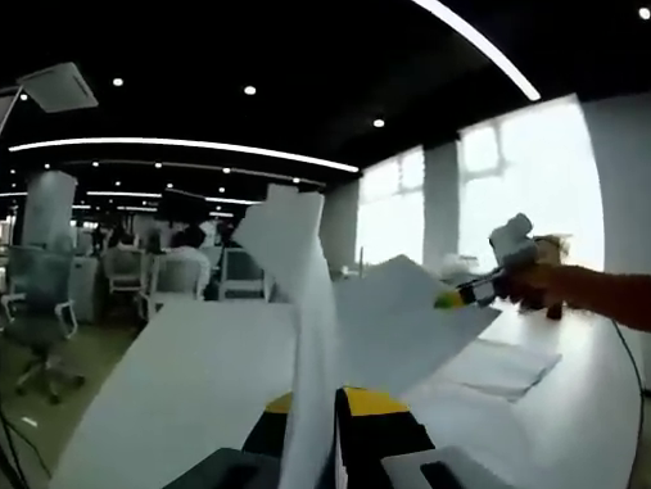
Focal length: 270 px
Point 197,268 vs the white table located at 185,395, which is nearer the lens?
The white table located at 185,395.

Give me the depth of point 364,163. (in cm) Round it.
502 cm.

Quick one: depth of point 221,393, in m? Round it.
0.33 m.

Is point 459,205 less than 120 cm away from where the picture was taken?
No.

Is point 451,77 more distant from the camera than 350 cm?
No.

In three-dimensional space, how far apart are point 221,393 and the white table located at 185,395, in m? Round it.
0.05 m.

